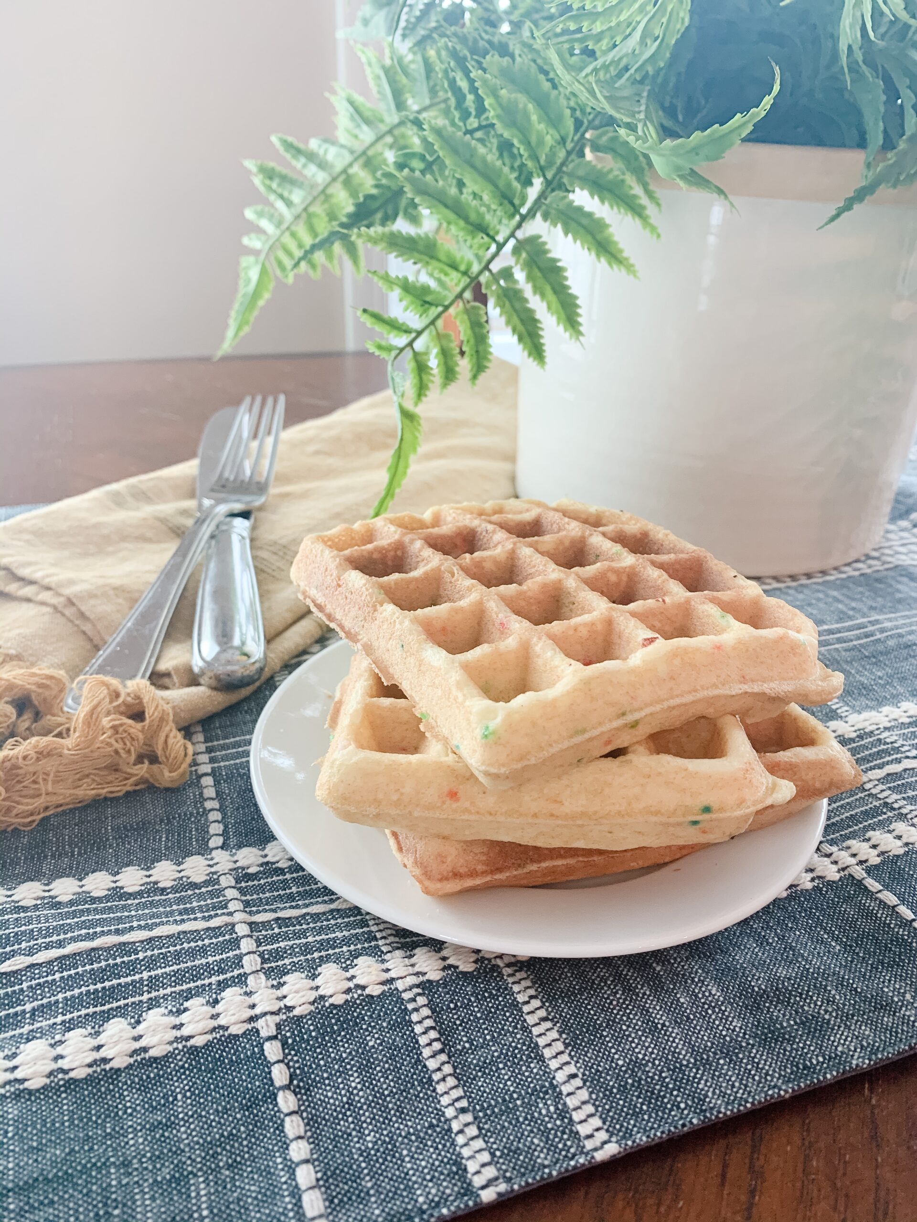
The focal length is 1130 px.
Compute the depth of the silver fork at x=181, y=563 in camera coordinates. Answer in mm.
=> 442 mm.
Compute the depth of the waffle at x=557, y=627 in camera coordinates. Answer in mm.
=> 318 mm.
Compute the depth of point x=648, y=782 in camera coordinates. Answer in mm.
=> 279 mm.
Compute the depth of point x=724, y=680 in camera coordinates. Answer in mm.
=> 293 mm.
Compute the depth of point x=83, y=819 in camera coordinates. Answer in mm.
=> 328 mm.
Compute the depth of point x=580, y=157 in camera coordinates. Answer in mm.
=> 385 mm.
